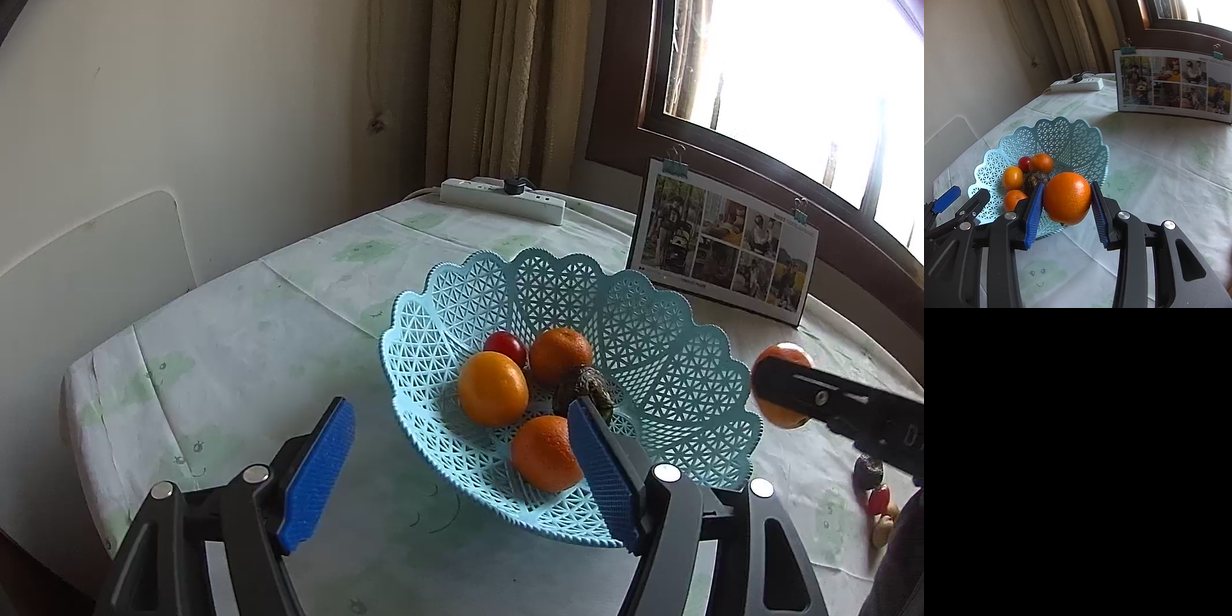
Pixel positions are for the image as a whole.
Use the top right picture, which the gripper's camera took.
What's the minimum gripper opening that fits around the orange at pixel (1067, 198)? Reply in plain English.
That'd be about 3.5 cm.
